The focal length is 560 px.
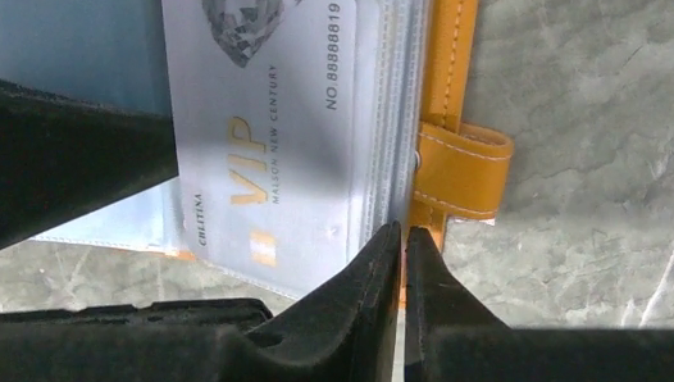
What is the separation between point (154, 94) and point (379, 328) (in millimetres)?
100

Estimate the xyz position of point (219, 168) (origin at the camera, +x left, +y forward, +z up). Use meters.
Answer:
(0.031, 0.160, 0.006)

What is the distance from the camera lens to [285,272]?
16.7 centimetres

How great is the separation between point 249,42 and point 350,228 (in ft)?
0.177

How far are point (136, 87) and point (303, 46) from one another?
5.5 cm

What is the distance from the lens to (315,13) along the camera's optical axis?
12.8 cm

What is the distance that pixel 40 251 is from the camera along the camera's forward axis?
0.221m

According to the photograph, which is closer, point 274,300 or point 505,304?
point 505,304

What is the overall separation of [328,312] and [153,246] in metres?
0.117

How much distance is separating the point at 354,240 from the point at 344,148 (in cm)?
2.7

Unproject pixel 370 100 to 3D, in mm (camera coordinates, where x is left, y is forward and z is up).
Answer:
(-8, 133, 22)

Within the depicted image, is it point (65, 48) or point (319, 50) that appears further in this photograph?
point (65, 48)

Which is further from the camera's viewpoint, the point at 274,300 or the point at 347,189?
the point at 274,300

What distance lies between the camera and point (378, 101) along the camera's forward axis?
13.3 cm

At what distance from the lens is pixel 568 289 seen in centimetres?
15.6

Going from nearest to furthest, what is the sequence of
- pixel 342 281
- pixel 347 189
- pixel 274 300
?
pixel 342 281
pixel 347 189
pixel 274 300

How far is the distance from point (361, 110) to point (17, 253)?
15.8 cm

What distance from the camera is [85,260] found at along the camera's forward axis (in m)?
0.215

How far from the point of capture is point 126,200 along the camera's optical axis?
0.184 meters

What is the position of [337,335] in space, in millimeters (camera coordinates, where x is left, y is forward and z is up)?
(0, 79, -20)

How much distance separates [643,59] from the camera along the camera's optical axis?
122 mm

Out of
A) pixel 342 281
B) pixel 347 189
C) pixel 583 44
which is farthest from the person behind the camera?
pixel 347 189

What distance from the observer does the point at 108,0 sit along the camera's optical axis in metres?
0.153
